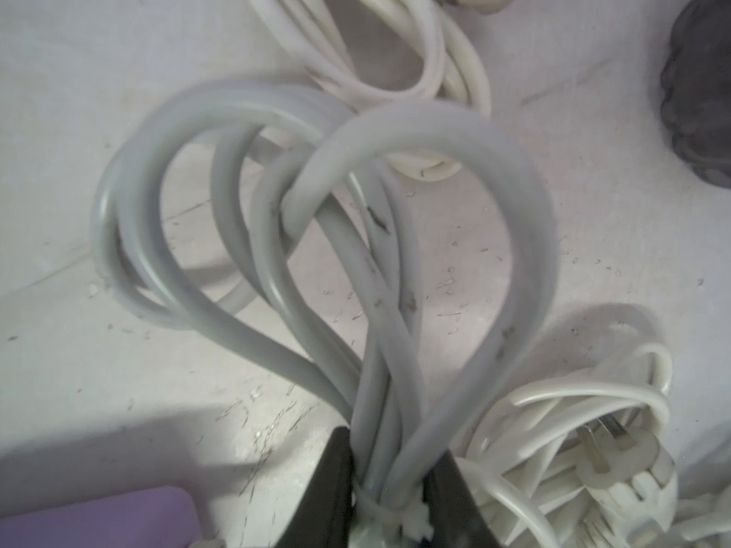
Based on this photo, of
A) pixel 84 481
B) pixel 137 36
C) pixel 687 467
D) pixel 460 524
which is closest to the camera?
pixel 460 524

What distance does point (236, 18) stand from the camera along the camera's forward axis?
0.112 m

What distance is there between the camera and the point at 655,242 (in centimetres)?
14.0

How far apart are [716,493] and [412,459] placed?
22.4cm

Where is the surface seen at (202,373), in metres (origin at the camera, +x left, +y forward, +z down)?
(0.066, 0.131, 0.038)

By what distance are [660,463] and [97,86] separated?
0.820 feet

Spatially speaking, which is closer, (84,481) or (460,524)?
(460,524)

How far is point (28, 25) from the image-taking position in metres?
0.109

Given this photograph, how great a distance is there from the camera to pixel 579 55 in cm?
12.5

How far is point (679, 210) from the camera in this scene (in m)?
0.139

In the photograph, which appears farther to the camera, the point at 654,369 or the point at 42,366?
the point at 654,369

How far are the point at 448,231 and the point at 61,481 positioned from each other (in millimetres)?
184

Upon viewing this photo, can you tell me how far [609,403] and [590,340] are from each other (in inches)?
1.08

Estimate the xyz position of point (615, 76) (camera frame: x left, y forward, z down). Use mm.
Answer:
(-110, 127, -81)

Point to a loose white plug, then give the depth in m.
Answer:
(615,455), 0.128 m

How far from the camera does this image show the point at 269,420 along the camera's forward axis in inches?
5.42

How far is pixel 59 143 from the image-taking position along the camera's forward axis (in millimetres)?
114

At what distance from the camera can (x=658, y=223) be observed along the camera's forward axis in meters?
0.139
